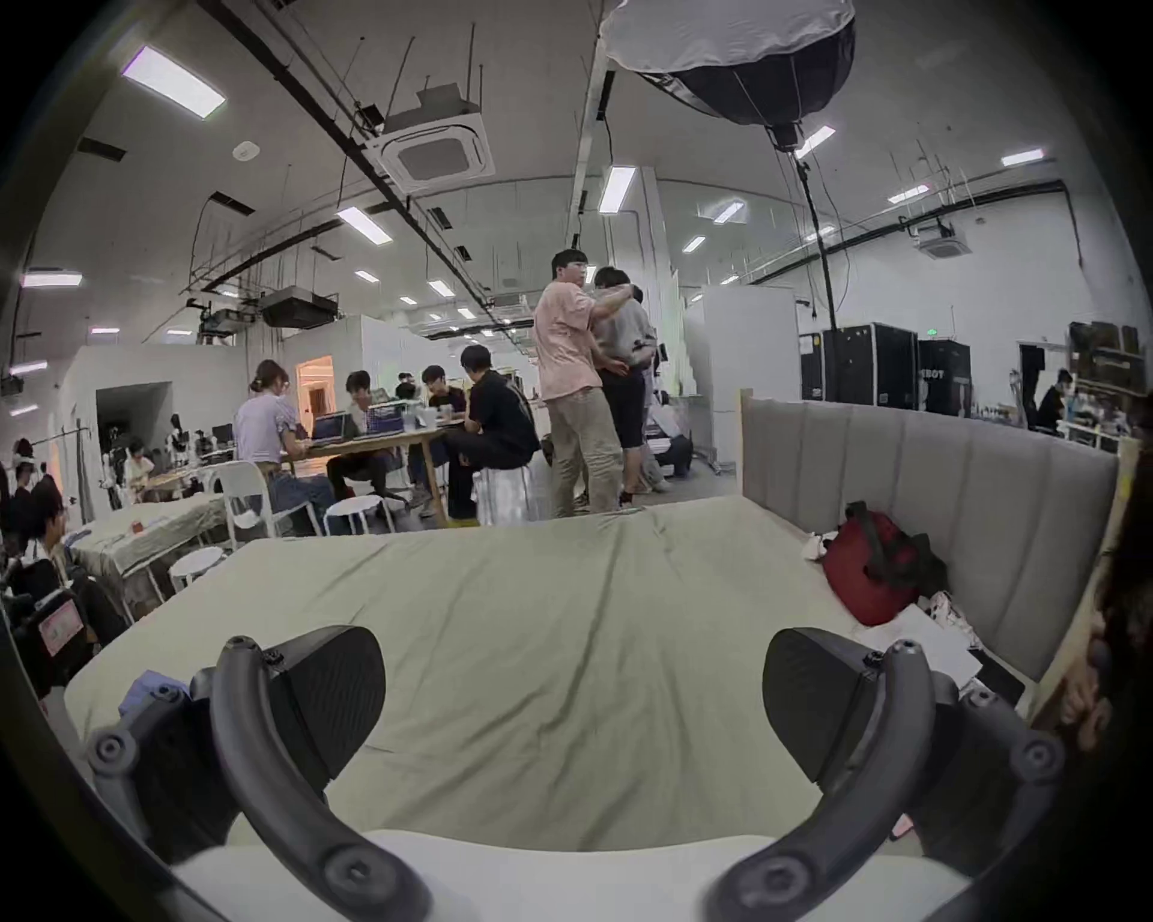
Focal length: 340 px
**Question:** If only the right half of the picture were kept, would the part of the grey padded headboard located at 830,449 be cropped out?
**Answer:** no

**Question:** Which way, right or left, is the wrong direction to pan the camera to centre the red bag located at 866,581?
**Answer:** left

